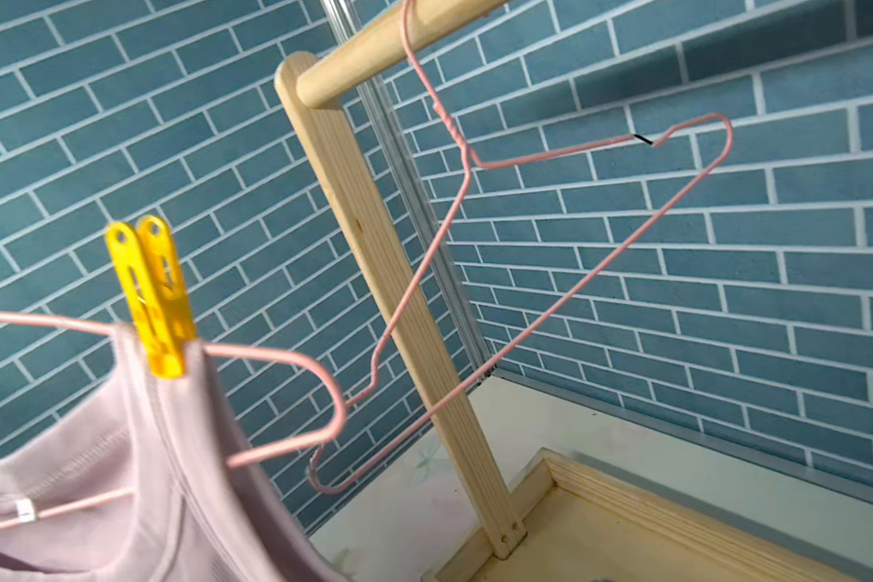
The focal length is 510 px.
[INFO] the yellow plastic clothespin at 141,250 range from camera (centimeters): 18.2
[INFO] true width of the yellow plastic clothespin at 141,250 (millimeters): 21
